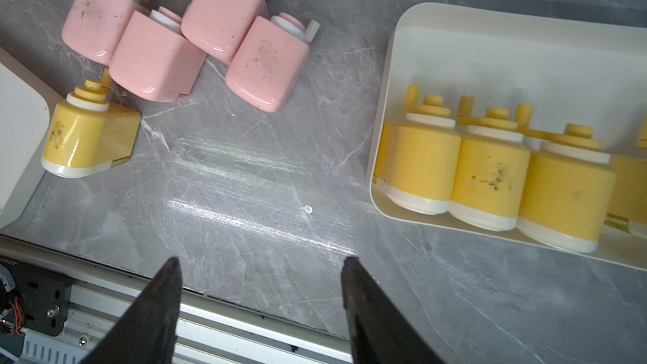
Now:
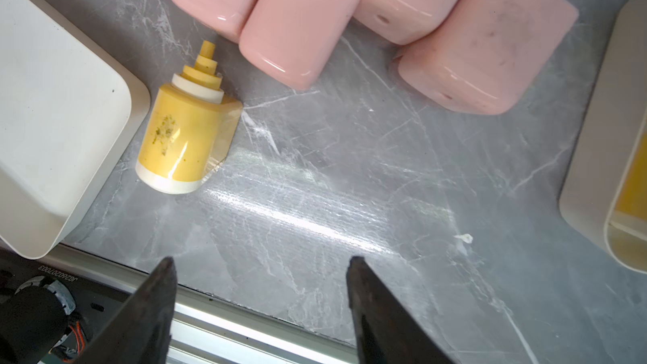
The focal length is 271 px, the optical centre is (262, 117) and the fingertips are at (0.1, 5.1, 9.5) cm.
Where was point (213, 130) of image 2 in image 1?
[98, 131]
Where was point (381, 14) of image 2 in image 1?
[202, 49]
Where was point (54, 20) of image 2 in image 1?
out of view
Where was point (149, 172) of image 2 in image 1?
[50, 163]
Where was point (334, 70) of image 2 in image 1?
[206, 86]
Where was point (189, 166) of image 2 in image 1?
[79, 156]
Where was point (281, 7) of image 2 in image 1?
[131, 47]
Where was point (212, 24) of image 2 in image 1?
[92, 59]
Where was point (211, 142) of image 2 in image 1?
[97, 139]
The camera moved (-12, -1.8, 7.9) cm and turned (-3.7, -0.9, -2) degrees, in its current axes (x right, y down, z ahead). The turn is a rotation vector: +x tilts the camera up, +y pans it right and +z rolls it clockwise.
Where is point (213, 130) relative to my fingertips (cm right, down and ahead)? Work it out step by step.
Match in image 1: (98, 131)
Lens distortion: small
Without the rotation = (98, 131) rotated by (3.7, 0.9, 2) degrees = (104, 108)
Parallax in x = 104 - 213 = -109 px
Pixels from centre = 104 - 262 = -158 px
Depth = (focal length · move right - pixels from centre · move ahead) / parallax = (271 · (-12) - (-158) · 7.9) / (-109) = (-3252 - (-1248.2)) / (-109) = -2003.8 / (-109) = 18.4 cm
Right of the camera = (x - centre x) · depth / focal length = (213 - 262) · 18.4 / 271 = -3.3 cm
Down from the camera = (y - centre y) · depth / focal length = (130 - 117) · 18.4 / 271 = 0.9 cm
From the fingertips = (right, down, depth) - fingertips = (-3.3, 0.9, 18.4) - (0.1, 5.1, 9.5) = (-3.4, -4.2, 8.9) cm
Would the fingertips close on that exact spot? no
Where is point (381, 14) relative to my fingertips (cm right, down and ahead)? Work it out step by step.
Match in image 1: (202, 49)
Lens distortion: small
Without the rotation = (202, 49) rotated by (3.7, 0.9, 2) degrees = (208, 28)
Parallax in x = 208 - 381 = -173 px
Pixels from centre = 208 - 262 = -54 px
Depth = (focal length · move right - pixels from centre · move ahead) / parallax = (271 · (-12) - (-54) · 7.9) / (-173) = (-3252 - (-426.6)) / (-173) = -2825.4 / (-173) = 16.3 cm
Right of the camera ≈ 7.2 cm
Down from the camera ≈ -5.8 cm
From the fingertips = (right, down, depth) - fingertips = (7.2, -5.8, 16.3) - (0.1, 5.1, 9.5) = (7.1, -10.9, 6.8) cm
Would the fingertips close on that exact spot? no
